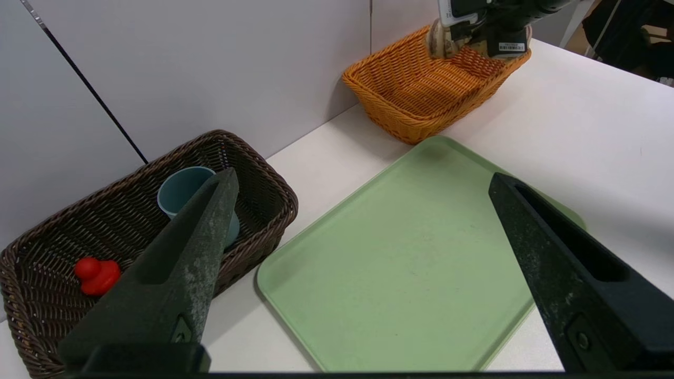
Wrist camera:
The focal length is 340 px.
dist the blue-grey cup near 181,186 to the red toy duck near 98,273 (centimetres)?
15.1 cm
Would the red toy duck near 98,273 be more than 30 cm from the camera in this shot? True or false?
true
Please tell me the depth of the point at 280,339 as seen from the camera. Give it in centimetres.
40.0 cm
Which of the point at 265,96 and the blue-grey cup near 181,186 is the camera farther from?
the point at 265,96
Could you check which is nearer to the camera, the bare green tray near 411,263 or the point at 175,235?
the point at 175,235
